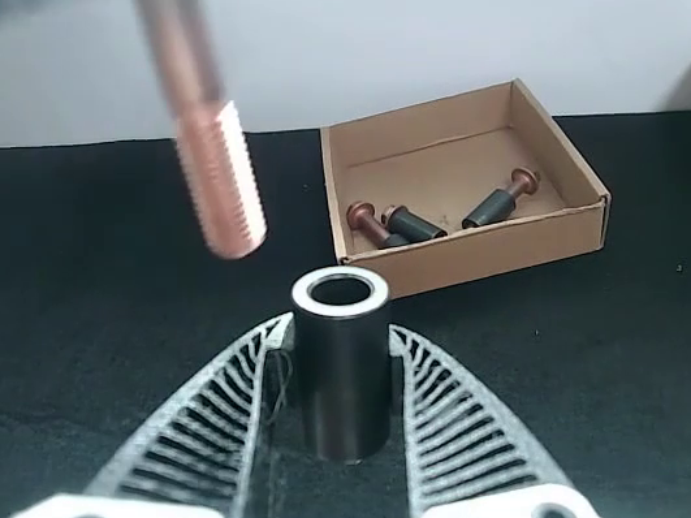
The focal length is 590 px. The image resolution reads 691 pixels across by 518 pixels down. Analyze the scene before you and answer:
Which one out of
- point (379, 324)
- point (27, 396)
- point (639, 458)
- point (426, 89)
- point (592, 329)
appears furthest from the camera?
point (426, 89)

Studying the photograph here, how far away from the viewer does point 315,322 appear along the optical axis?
108 millimetres

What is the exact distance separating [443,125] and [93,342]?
0.286 metres

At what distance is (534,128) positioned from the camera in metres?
0.396

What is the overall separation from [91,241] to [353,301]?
40.7 centimetres

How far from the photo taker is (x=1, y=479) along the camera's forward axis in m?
0.327

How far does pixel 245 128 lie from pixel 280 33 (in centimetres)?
10.3

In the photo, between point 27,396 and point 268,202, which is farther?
point 268,202

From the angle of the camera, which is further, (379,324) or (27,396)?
(27,396)

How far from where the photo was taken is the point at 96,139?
0.589 metres

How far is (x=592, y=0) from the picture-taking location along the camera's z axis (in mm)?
385

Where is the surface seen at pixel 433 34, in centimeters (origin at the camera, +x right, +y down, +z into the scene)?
(6.5, -16.6, 42.9)

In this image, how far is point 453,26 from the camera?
42.1 cm

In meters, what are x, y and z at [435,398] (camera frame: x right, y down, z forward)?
(0.016, 0.025, 0.103)

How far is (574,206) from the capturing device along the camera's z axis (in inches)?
13.90

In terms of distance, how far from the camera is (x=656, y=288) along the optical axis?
31.5 cm

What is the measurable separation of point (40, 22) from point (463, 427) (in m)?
0.549

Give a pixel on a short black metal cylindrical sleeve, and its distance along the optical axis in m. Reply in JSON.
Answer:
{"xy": [344, 384], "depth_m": 0.114}
